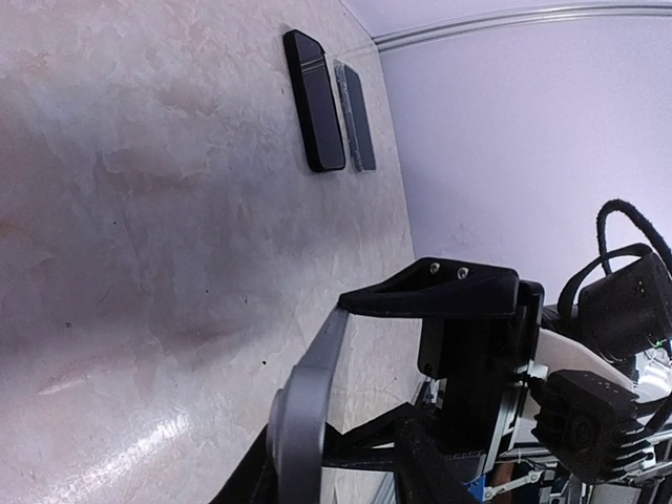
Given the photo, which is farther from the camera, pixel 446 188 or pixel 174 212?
pixel 446 188

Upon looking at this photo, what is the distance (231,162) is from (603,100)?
783mm

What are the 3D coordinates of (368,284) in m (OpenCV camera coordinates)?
(0.039, 0.039, 0.464)

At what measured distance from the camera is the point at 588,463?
0.331ft

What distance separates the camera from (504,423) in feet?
0.543

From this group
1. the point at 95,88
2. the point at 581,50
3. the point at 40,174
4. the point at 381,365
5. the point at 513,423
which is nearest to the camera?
the point at 40,174

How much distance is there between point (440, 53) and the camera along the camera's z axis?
2.402ft

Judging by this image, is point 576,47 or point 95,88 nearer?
point 95,88

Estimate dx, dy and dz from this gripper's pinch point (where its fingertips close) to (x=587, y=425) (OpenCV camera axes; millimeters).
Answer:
(95, 16, 14)

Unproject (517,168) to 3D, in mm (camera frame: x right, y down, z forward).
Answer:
(379, -177, 708)

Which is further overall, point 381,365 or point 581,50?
point 581,50

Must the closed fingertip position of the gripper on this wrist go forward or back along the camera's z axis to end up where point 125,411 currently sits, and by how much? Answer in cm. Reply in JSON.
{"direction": "forward", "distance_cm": 4.7}

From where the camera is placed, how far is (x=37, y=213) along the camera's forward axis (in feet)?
0.373

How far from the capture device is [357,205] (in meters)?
0.460

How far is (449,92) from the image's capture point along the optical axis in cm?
73.9

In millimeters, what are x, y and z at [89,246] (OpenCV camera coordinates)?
(-108, -3, 138)

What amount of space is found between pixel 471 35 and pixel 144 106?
0.781 m

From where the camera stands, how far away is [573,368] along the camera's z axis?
0.145 m

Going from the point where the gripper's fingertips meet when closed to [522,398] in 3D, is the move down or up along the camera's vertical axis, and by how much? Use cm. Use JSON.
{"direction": "down", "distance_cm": 2.6}

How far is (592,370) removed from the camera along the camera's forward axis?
0.136 metres

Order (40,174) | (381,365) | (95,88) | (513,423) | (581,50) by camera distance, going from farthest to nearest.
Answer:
1. (581,50)
2. (381,365)
3. (513,423)
4. (95,88)
5. (40,174)

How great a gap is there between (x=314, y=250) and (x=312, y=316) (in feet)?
0.198

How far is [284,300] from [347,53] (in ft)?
1.339

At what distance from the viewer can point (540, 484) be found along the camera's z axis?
76.1 centimetres

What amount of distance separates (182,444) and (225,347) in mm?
66

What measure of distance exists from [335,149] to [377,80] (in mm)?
361

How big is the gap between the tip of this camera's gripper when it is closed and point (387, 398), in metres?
0.437
